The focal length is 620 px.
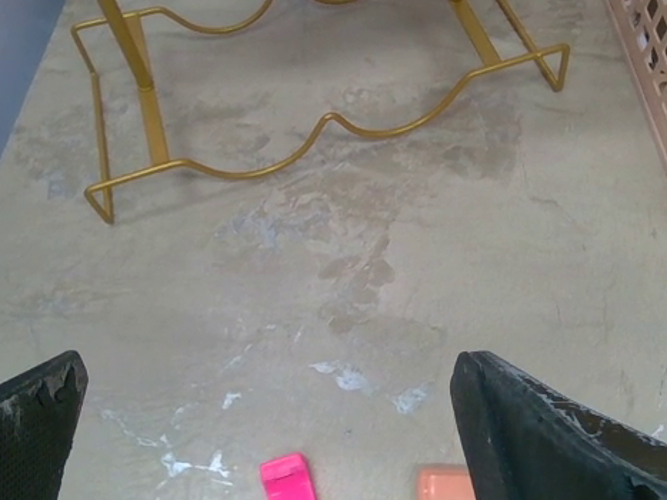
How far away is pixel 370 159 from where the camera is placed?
44.3 cm

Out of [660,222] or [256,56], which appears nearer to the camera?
[660,222]

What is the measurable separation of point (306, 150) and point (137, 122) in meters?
0.144

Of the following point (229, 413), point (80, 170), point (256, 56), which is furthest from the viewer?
point (256, 56)

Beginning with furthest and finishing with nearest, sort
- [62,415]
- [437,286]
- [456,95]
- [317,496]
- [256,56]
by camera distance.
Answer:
[256,56]
[456,95]
[437,286]
[317,496]
[62,415]

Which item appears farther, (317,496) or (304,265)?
(304,265)

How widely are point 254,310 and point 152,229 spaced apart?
101 mm

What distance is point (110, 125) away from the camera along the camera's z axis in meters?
0.478

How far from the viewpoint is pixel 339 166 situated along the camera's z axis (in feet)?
1.451

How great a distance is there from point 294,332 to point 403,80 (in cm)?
21.7

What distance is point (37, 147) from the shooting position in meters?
0.473

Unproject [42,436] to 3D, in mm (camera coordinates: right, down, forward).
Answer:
(-57, 37, 118)

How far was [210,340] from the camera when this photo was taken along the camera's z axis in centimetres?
38.7

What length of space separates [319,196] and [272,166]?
4.1cm

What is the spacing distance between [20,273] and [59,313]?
47 millimetres

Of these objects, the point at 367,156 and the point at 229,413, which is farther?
the point at 367,156

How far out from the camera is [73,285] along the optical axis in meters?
0.413

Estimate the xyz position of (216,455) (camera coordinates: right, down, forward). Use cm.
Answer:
(-6.9, 11.9, 35.4)

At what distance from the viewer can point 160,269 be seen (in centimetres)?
41.4

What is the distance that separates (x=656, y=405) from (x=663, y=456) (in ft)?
0.989

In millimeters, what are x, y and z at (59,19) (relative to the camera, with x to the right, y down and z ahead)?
(-247, -207, 542)

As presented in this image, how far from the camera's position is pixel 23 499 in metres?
0.110

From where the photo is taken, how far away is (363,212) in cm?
42.3
